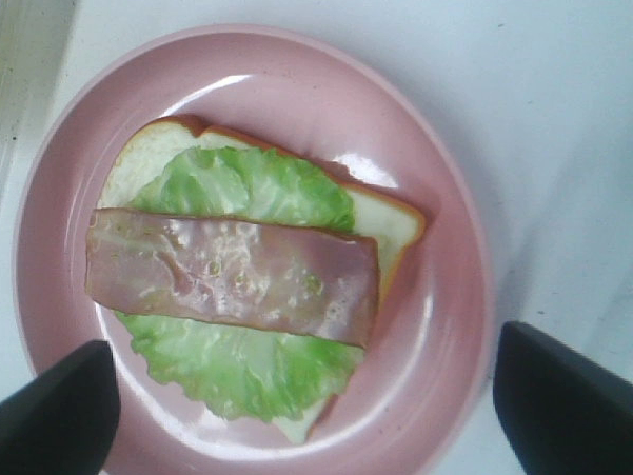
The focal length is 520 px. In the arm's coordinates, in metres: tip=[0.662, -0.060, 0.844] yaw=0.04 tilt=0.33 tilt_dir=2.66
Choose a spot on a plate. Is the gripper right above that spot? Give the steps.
Plate: at (271, 83)
Going straight down, the gripper lands at: (351, 279)
Gap right in the picture ≈ -0.043 m
Gap up in the picture ≈ 0.072 m
Picture right, in the arm's axes = (cos(yaw), sin(yaw)) = (cos(0.04), sin(0.04)) = (0.999, 0.040)
Picture up, in the arm's axes = (-sin(yaw), cos(yaw)) = (-0.040, 0.999)
Move = gap right × picture right + gap up × picture up = -0.043 × (0.999, 0.040) + 0.072 × (-0.040, 0.999) = (-0.046, 0.070) m
Goal = tip + move = (0.662, -0.060) + (-0.046, 0.070) = (0.616, 0.010) m
Length of the move = √((-0.046)² + 0.070²) = 0.084 m
Lined up (within 0.02 m)? 0.084 ≥ 0.02, so no
